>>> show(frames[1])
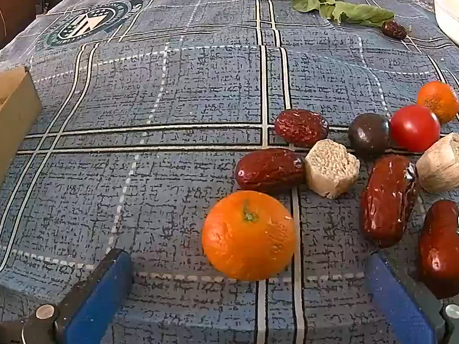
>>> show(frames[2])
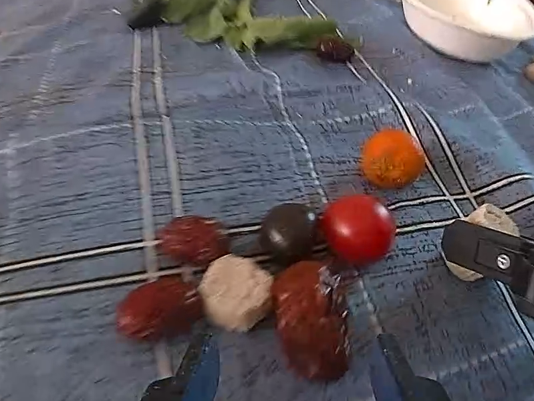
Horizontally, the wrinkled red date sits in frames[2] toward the left.
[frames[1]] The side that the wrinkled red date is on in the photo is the right.
